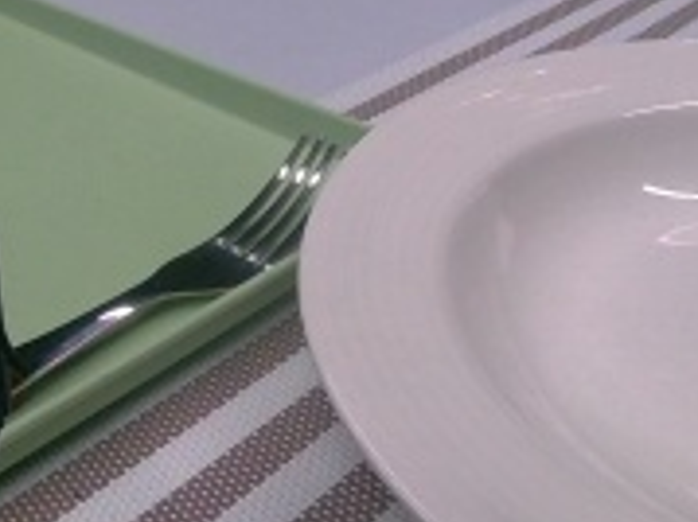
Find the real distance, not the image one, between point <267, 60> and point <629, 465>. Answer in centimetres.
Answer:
23.8 cm
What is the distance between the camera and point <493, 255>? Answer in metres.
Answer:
0.197 m
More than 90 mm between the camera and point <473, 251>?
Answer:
Yep
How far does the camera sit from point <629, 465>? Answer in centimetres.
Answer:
16.3 cm
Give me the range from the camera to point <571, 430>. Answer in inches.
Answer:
6.6 in
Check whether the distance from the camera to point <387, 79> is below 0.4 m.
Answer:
Yep
